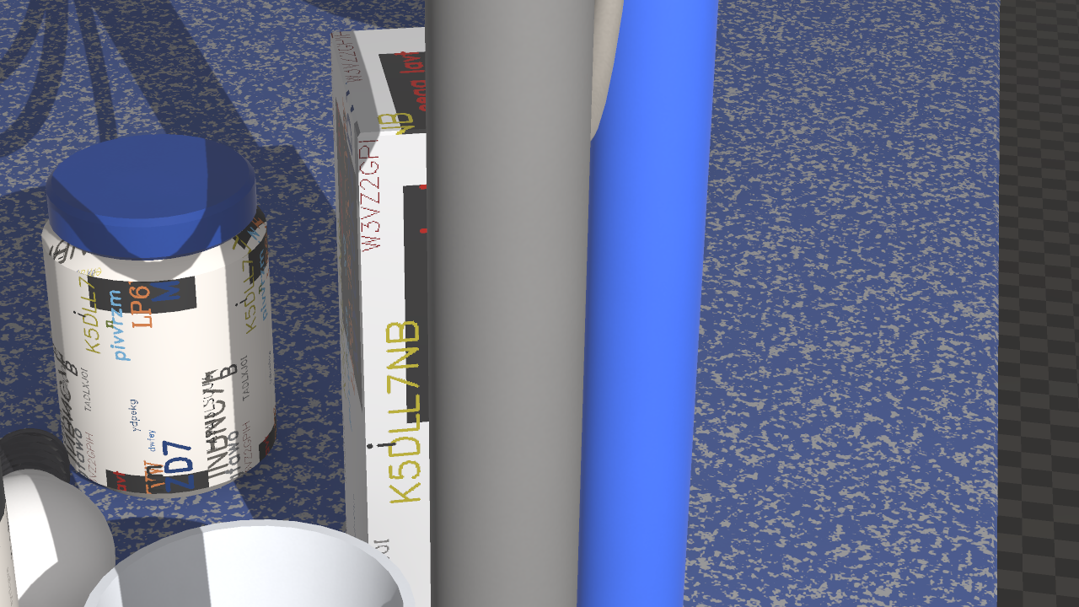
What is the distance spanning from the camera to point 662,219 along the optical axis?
508 millimetres

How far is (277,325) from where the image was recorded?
857 mm

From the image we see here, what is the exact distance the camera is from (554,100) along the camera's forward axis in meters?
0.29

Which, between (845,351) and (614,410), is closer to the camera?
(614,410)

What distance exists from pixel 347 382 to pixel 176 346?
0.10 metres

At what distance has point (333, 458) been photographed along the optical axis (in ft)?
2.54

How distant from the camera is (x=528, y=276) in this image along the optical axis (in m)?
0.30

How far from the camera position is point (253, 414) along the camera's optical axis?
750mm

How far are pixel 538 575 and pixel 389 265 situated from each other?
0.25m

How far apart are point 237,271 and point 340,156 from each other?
126 mm

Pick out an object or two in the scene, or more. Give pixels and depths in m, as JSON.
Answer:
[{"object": "jar", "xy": [160, 314], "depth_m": 0.710}]

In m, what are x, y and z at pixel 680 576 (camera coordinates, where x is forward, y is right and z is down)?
(0.566, 0.036, 0.070)

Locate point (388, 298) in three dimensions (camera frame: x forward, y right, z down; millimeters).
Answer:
(572, -39, -1)

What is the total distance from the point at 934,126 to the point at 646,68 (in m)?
0.57

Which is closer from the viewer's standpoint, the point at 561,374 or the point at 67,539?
the point at 561,374

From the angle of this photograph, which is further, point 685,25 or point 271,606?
point 271,606

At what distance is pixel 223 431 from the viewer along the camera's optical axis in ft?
2.43

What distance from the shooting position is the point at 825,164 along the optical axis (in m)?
0.99
